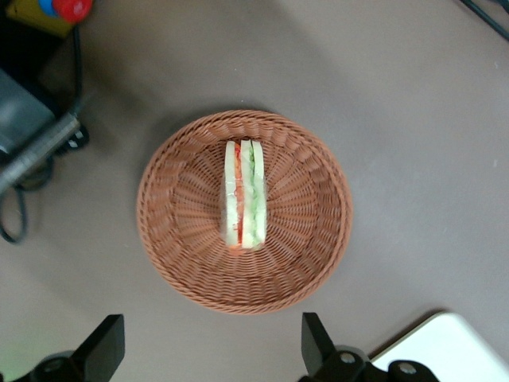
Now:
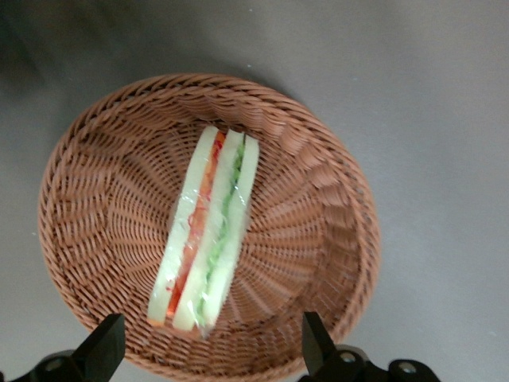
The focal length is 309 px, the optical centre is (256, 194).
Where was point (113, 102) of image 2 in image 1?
[173, 141]
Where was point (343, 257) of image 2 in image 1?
[329, 199]
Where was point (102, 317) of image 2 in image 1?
[188, 283]
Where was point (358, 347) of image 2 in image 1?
[361, 265]
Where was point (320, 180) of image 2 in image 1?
[303, 156]
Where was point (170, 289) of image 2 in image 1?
[236, 229]
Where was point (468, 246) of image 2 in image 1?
[408, 174]
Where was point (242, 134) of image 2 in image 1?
[249, 141]
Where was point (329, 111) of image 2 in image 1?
[297, 114]
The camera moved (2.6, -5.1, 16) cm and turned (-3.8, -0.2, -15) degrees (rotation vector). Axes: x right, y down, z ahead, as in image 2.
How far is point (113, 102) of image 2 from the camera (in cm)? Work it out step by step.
Match in image 1: (173, 141)
Lens distortion: small
With the camera's turn undone = (173, 141) rotated by (3.8, 0.2, 15) degrees = (192, 100)
Disparity in x = 192 − 113 = 79 px
Pixels from centre = 192 − 256 = -64 px
Depth = (focal length × move right − pixels from centre × move ahead) ÷ disparity = (309 × 2.6 − (-64) × 16) ÷ 79 = (803.4 − (-1024)) ÷ 79 = 1827.4 ÷ 79 = 23.1 cm
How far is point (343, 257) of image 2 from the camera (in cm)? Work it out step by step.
Match in image 1: (329, 199)
Lens distortion: small
With the camera's turn undone = (329, 199) rotated by (3.8, 0.2, 15) degrees = (329, 198)
Disparity in y = 198 − 257 = -59 px
Pixels from centre = 198 − 194 = 4 px
Depth = (focal length × move down − pixels from centre × move ahead) ÷ disparity = (309 × (-5.1) − 4 × 16) ÷ (-59) = (-1575.9 − 64) ÷ (-59) = -1639.9 ÷ (-59) = 27.8 cm
